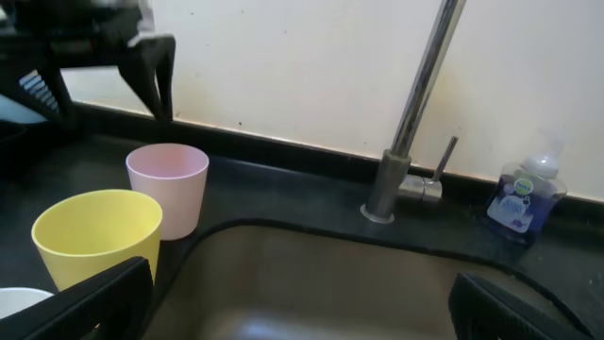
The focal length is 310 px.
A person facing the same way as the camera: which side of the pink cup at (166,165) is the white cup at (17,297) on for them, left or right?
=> left
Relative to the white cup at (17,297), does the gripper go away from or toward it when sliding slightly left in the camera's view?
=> toward
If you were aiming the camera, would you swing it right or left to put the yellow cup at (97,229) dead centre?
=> left
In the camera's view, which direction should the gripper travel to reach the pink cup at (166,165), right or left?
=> left
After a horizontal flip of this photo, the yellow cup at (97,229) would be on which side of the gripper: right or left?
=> right
